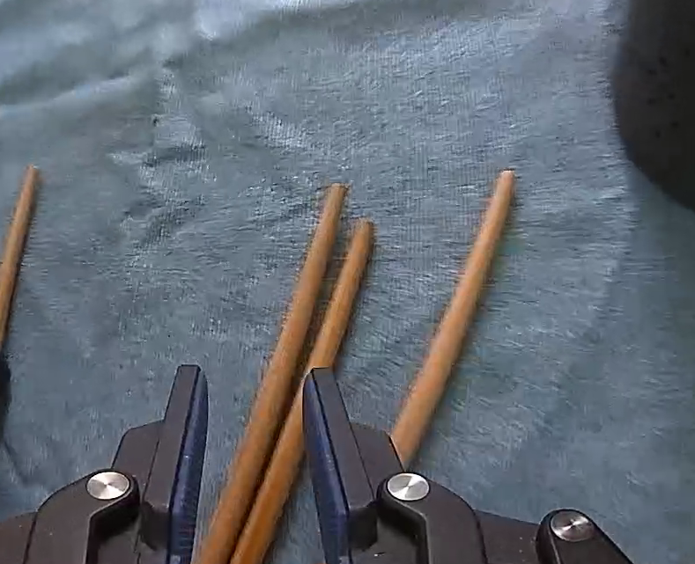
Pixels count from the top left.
Quick check: how far is the spot at (678,127) from the spot at (613,304)? [centimeters]
4.8 cm
Check if the spot at (386,325) is closer to camera than the spot at (657,34). Write 1 for yes and 0 for no.
0
Between the spot at (479,195) and the spot at (653,125), which is nearer the lens?
the spot at (653,125)
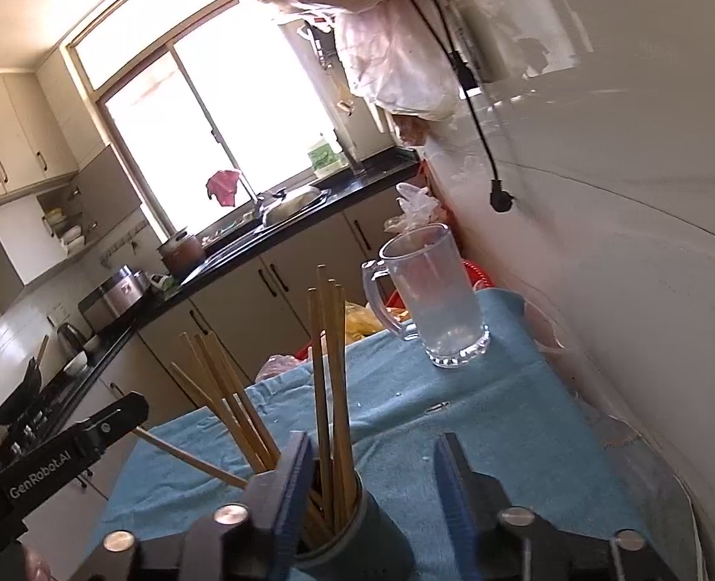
Quick check: how far is the spot at (396,434) from the spot at (45,406)? [centimeters]
150.4 cm
Check if the spot at (394,575) is closer to camera than the spot at (165,65). Write 1 for yes and 0 for no.
1
Between the spot at (466,526) and the spot at (373,505), which is nearer the lens?
the spot at (466,526)
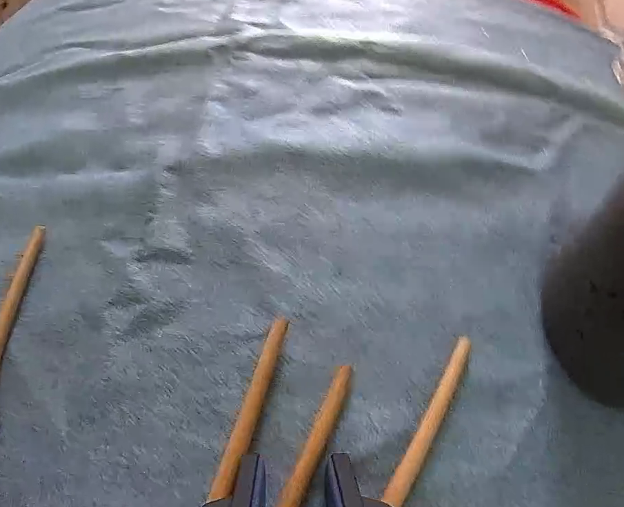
Quick check: how far is the spot at (23,470) from the spot at (508,121)? [centimeters]
27.0 cm
Check if the spot at (264,439) is closer to camera than the spot at (178,84). Write 1 for yes and 0 for no.
1
Between the spot at (508,121) and the spot at (410,361), which is nearer the lens?
the spot at (410,361)
